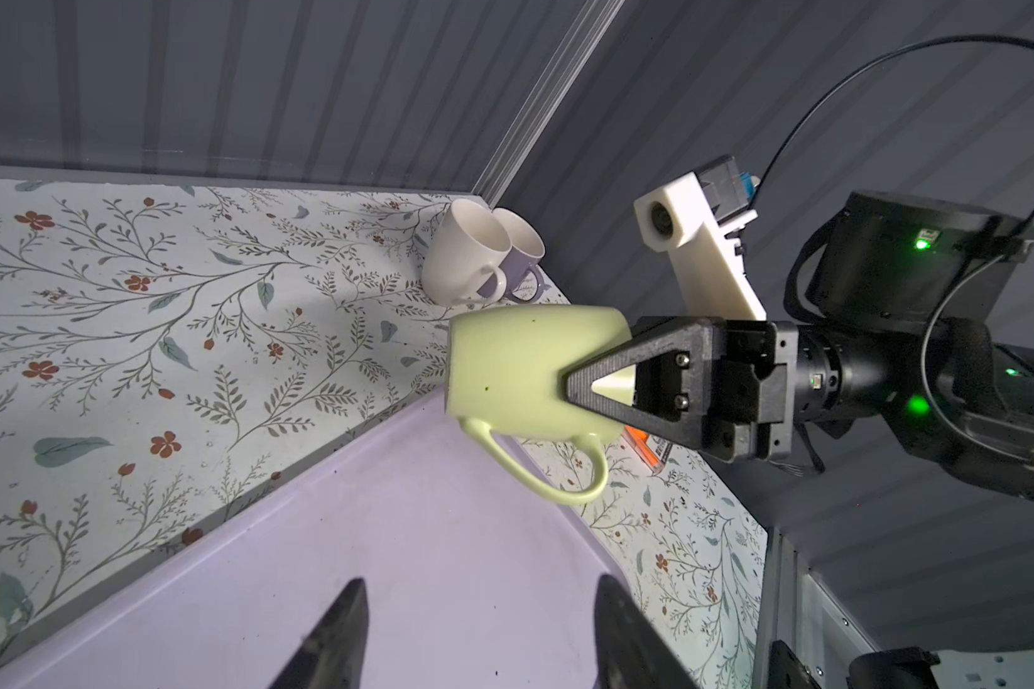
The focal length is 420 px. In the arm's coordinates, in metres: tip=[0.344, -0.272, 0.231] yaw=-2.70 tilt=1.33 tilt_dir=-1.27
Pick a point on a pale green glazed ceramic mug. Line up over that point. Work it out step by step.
Pale green glazed ceramic mug: at (516, 366)
Spot straight below the gripper: below the image
Error right in the image ≈ 0.048 m
Error up in the image ≈ 0.134 m
Image right, in the arm's axes = (cos(yaw), sin(yaw)) = (cos(-2.70), sin(-2.70)) = (-0.904, -0.427)
Image up, in the arm's axes = (-sin(yaw), cos(yaw)) = (0.427, -0.904)
Move = error right × image right + error up × image up = 0.048 × (-0.904, -0.427) + 0.134 × (0.427, -0.904) = (0.014, -0.142) m
Target = tip + move = (0.344, -0.272) + (0.014, -0.142) = (0.358, -0.414) m
Length of the move = √(0.014² + (-0.142)²) = 0.143 m
Lined up before the move (within 0.02 m)? 0.143 ≥ 0.02, so no
